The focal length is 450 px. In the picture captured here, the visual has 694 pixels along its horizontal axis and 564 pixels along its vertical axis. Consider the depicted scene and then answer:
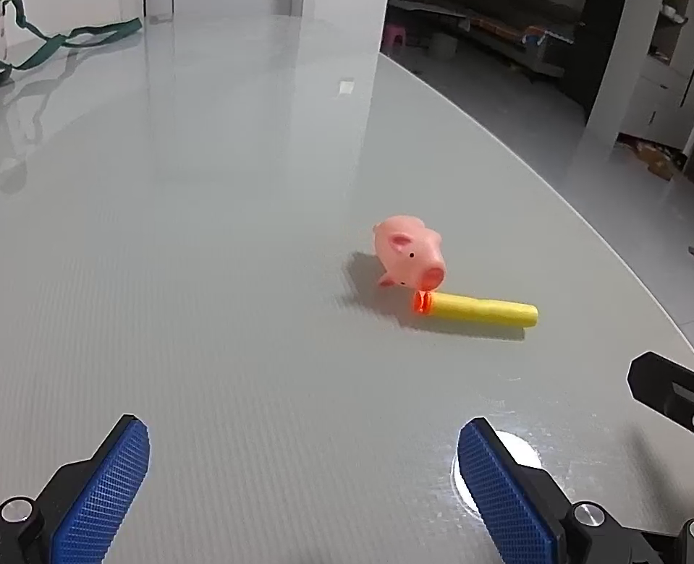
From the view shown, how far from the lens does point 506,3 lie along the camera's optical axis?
14.649 ft

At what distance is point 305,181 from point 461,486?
0.229 m

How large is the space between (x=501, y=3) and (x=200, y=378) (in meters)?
5.963

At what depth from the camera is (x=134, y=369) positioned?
179 mm

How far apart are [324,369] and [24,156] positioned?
33.0cm

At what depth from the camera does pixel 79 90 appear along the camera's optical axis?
16.94 inches

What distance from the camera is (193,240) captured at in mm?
248

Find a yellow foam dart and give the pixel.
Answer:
(482, 312)

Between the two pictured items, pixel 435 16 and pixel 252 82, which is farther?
pixel 435 16

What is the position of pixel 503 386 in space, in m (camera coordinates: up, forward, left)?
(-0.050, 0.204, -0.077)

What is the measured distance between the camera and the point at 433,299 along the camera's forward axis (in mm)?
221

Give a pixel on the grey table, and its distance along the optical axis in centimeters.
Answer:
(196, 179), 29.8 centimeters

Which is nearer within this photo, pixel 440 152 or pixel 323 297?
pixel 323 297

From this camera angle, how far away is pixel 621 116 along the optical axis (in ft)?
9.282

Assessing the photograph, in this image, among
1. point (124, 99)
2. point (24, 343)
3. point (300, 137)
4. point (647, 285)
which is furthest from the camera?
point (647, 285)

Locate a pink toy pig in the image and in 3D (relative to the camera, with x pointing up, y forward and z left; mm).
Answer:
[409, 251], at (15, 220, -31)

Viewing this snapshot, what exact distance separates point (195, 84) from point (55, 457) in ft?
1.435

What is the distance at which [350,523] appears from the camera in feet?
0.479

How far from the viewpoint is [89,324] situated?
7.54 inches

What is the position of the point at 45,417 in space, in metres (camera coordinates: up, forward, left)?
(-0.057, 0.151, 0.128)
